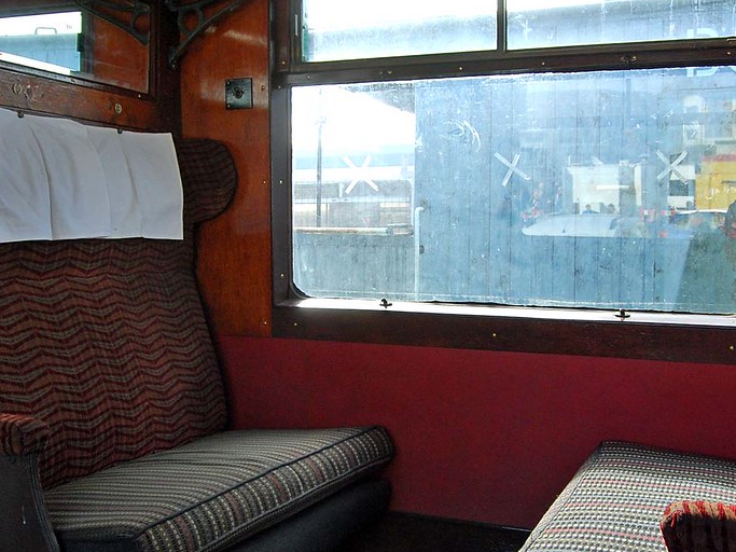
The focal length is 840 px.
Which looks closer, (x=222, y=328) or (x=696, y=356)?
(x=696, y=356)

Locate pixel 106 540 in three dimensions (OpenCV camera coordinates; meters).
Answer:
(-0.61, 0.61, 1.97)

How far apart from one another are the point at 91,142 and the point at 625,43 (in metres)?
1.79

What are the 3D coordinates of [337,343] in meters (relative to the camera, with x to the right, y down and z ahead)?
(-0.11, 0.25, 3.08)

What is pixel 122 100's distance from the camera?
309cm

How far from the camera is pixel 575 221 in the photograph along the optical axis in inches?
110

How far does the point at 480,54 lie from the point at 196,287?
1387 millimetres

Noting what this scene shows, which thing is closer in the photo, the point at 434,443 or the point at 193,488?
the point at 193,488

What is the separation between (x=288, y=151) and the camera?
322cm

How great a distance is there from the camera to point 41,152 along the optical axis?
2649 millimetres

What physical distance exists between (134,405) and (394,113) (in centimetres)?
136

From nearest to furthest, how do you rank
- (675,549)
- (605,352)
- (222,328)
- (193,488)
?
(675,549) → (193,488) → (605,352) → (222,328)

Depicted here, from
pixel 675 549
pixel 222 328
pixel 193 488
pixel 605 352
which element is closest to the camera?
pixel 675 549

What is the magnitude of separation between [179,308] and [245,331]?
27cm

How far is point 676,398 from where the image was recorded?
2.61 meters

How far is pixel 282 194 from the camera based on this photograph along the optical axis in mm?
3195

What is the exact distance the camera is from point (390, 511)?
3001mm

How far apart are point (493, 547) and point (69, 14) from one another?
7.56ft

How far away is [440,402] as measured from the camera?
9.60ft

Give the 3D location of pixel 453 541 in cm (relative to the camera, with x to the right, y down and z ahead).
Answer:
(29, 92, 289)

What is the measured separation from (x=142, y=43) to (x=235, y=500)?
1811 millimetres

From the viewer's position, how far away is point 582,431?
273cm

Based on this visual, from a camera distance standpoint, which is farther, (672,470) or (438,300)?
(438,300)
